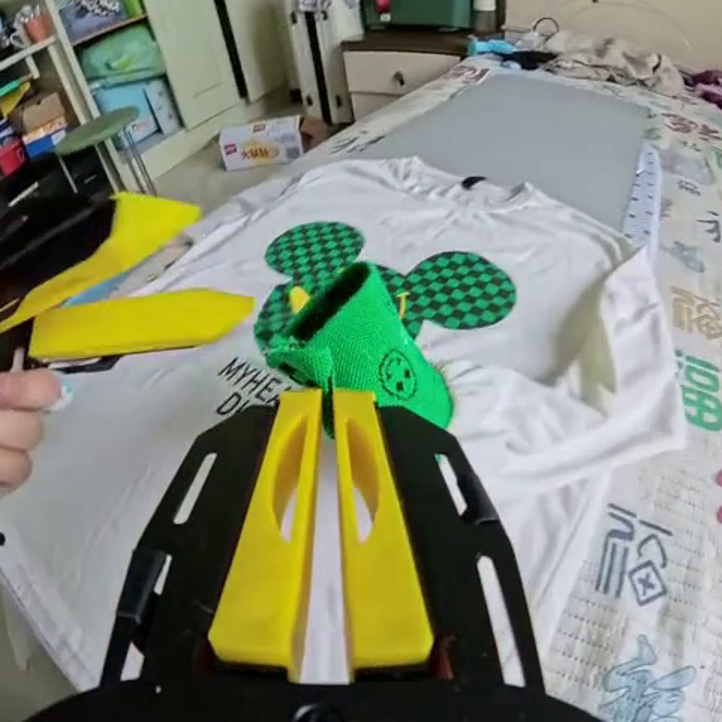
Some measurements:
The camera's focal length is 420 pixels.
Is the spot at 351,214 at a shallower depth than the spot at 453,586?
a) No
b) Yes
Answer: a
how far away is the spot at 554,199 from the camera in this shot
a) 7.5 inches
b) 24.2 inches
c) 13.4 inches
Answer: b
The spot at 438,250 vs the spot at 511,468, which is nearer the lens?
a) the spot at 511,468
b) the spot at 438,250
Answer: a
